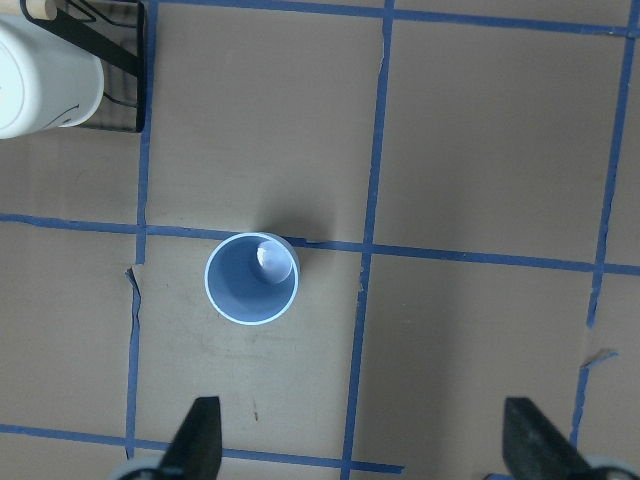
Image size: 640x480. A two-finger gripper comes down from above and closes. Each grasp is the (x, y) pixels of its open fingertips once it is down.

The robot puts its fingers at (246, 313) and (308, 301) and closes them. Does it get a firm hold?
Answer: No

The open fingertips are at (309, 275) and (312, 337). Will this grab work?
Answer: No

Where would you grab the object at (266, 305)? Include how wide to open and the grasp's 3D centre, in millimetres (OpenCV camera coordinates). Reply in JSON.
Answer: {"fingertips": [[220, 237], [289, 312]], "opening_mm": 90, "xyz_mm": [-59, 29, 407]}

